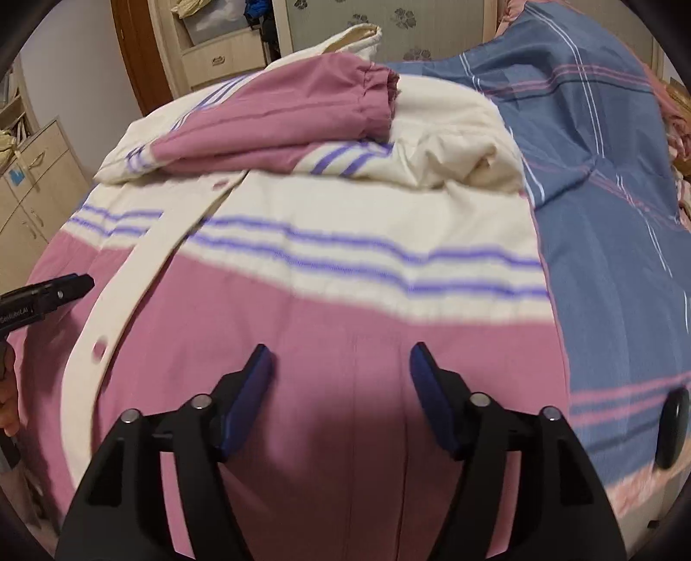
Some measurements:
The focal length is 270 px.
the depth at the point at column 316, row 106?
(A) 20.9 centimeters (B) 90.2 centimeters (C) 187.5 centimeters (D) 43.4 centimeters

(A) 20.9 centimeters

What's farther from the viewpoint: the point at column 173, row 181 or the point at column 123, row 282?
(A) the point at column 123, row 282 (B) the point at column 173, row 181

(B) the point at column 173, row 181

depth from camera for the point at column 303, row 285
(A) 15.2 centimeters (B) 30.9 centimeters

(A) 15.2 centimeters

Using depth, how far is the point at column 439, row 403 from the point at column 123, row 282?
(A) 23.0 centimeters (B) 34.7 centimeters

(A) 23.0 centimeters

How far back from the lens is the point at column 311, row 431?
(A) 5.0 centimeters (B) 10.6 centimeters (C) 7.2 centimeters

(B) 10.6 centimeters

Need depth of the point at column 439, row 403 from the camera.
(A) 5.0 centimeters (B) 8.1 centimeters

(B) 8.1 centimeters

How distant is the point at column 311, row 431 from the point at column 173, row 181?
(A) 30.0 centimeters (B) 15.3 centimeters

(A) 30.0 centimeters

